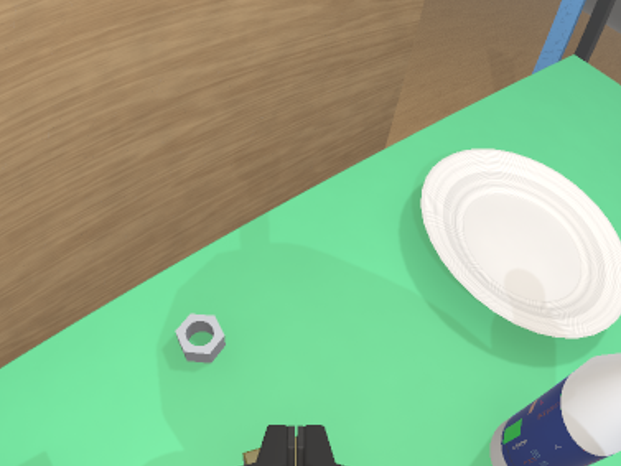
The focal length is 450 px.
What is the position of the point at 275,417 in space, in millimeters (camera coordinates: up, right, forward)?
(-104, -19, 240)

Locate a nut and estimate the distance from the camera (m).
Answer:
(198, 326), 0.264 m

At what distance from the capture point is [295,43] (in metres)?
0.728

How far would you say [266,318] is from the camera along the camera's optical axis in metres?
0.281

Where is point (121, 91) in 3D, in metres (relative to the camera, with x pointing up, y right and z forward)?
(0.195, -0.256, 0.556)

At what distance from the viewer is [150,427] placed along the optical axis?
0.225 meters

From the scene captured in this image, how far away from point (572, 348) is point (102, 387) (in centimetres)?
32.2

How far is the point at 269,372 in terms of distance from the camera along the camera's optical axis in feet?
0.844

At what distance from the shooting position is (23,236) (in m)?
0.576

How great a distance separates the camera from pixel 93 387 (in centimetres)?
23.5

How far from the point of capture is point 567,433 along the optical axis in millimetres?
170

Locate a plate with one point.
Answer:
(526,242)

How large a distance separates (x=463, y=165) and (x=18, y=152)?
0.527 metres

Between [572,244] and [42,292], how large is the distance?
76.1 cm

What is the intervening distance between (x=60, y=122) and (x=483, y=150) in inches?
19.95

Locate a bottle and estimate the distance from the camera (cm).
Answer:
(590, 412), 15.9 cm

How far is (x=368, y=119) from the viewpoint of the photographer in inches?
41.48
